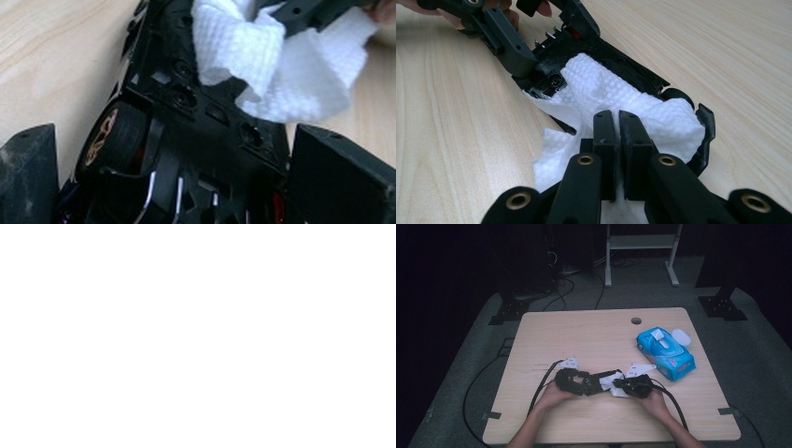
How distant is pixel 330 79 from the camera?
0.149 m

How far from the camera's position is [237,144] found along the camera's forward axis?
0.097 metres

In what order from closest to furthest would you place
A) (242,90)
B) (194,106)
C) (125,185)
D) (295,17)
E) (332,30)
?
(125,185), (194,106), (242,90), (295,17), (332,30)

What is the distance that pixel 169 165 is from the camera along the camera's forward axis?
8.0 centimetres

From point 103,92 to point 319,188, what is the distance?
9.8 cm

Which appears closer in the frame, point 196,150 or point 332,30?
point 196,150

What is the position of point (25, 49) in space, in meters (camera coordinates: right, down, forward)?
(-0.078, -0.028, 0.145)

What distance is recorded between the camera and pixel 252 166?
9.5cm

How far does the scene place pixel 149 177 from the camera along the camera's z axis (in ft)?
0.246

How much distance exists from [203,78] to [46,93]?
6.9cm

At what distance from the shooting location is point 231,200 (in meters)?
0.084

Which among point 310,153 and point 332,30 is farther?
point 332,30

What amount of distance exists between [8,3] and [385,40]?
265 mm

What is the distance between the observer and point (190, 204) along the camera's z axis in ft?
0.255

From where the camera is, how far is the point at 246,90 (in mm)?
118

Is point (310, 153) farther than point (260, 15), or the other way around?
point (260, 15)

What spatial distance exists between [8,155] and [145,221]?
33 millimetres

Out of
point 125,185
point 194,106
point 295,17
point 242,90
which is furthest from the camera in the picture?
point 295,17

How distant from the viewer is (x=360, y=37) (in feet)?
0.561

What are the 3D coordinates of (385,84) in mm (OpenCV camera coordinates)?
(119, -17, 242)

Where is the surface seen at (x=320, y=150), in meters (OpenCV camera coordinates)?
(0.027, 0.009, 0.082)

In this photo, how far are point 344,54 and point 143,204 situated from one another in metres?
0.127

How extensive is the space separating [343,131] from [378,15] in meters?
0.059
